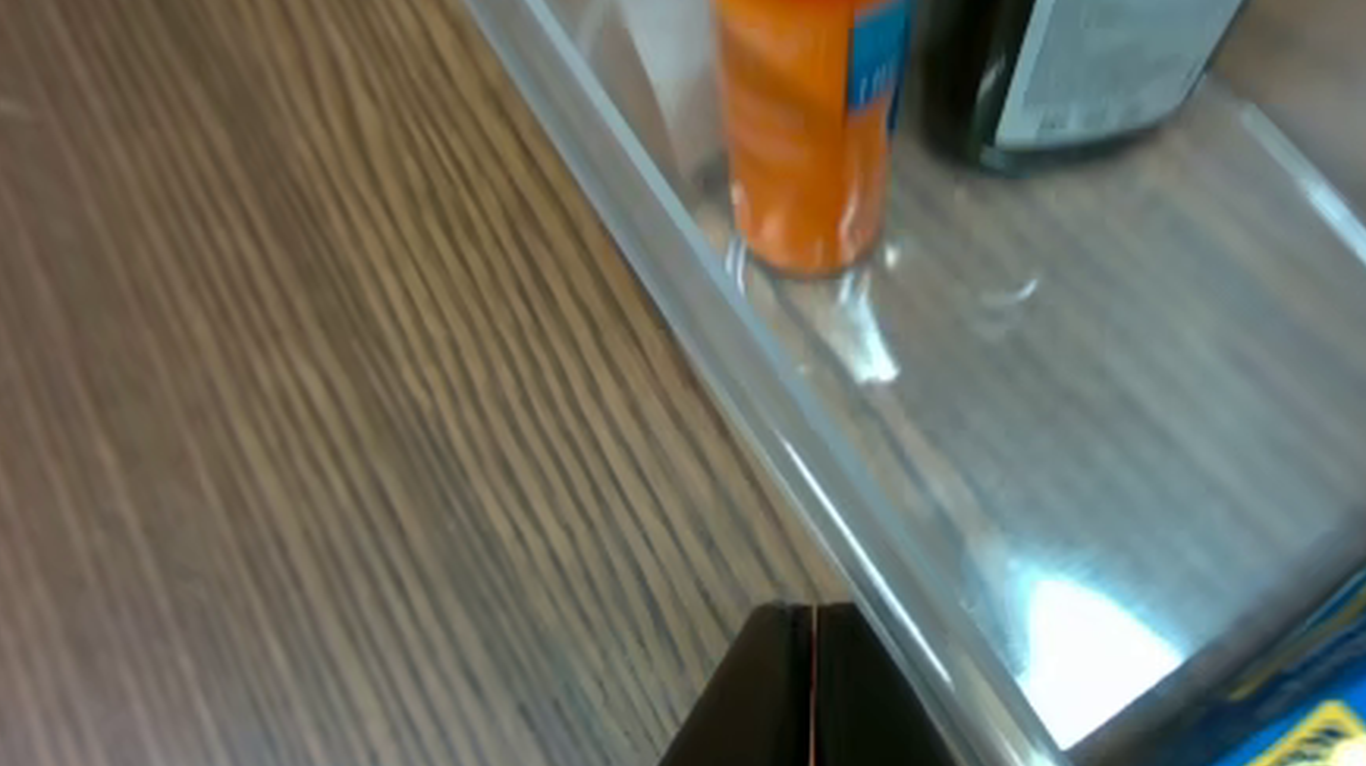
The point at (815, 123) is 5 cm above the table.
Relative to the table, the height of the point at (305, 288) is 0 cm.
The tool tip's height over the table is 8 cm.
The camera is 18 cm above the table.
